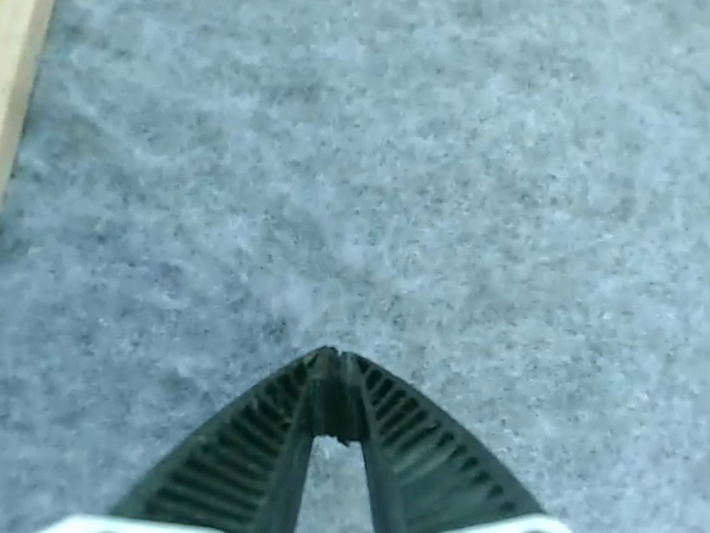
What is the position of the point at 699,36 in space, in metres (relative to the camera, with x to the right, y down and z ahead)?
(0.114, -0.076, 0.177)

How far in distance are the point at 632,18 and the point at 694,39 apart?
0.073 feet

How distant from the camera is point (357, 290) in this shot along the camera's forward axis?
14.9 cm

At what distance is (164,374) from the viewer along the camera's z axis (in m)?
0.140

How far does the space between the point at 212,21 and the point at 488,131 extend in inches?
3.43

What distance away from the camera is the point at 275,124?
0.157 metres

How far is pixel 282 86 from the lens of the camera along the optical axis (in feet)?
0.524

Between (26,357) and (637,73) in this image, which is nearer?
(26,357)

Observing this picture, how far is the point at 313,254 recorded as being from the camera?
0.150 metres

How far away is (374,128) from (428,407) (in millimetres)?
87

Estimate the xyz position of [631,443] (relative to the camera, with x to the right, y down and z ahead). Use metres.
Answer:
(0.075, 0.048, 0.147)

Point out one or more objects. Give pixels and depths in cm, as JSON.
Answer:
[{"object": "grey carpet", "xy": [457, 149], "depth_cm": 16.0}]

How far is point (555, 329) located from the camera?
0.152 meters

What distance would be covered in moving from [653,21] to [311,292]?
14.3cm

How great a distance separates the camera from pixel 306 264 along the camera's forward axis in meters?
0.149

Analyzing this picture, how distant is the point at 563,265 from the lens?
156 mm

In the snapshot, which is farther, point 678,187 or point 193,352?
point 678,187
